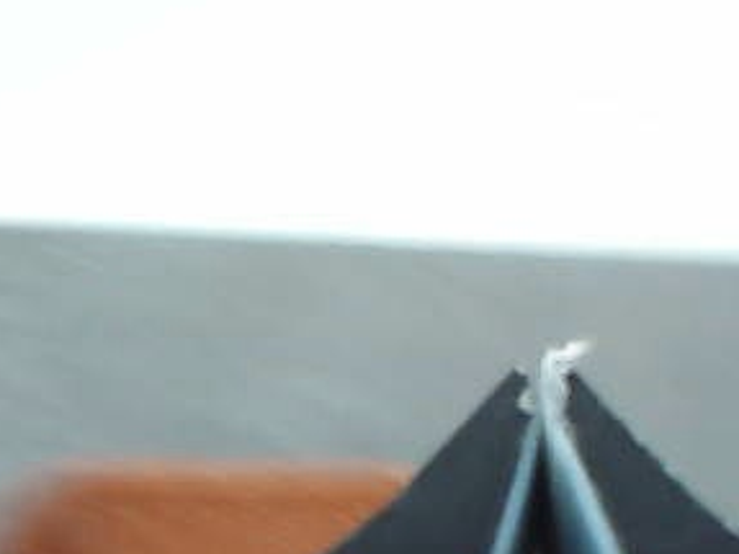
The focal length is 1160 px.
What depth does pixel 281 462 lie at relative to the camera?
2.176 ft

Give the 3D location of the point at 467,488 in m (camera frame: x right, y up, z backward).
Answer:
(0.008, -0.018, -0.099)

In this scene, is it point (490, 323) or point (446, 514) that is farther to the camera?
point (490, 323)

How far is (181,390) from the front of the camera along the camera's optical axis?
72.1cm

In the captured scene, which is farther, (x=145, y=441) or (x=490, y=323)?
(x=490, y=323)

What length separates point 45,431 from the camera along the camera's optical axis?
26.98 inches

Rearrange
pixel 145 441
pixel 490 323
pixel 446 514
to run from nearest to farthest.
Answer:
pixel 446 514 < pixel 145 441 < pixel 490 323

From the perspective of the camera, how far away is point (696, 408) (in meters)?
0.69

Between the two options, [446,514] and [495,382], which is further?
[495,382]

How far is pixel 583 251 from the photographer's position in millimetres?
844

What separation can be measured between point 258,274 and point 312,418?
16.4 cm

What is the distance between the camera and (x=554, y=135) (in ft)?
2.62

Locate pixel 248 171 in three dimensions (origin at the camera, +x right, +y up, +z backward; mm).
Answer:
(-86, 76, -851)

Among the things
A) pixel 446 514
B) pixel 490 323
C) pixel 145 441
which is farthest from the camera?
pixel 490 323

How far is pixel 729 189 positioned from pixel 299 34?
0.32 metres

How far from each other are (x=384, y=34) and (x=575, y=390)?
26.66 inches

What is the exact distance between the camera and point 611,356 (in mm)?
734

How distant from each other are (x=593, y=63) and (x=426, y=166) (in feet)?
0.47

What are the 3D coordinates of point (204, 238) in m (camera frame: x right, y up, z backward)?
(-0.118, 0.029, -0.873)

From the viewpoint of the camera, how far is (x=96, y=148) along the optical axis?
0.86 meters

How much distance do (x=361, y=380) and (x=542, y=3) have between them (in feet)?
0.89

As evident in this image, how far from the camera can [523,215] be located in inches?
32.90

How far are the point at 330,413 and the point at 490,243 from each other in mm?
215
